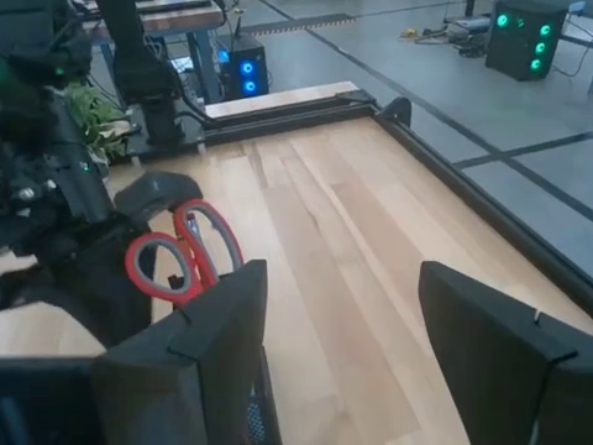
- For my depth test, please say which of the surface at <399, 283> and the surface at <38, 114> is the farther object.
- The surface at <399, 283>.
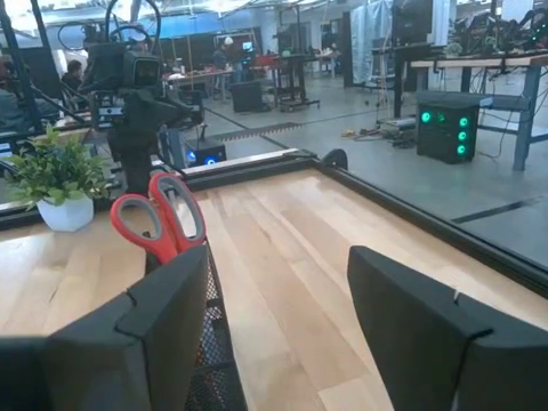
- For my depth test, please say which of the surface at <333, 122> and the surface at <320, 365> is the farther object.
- The surface at <333, 122>.
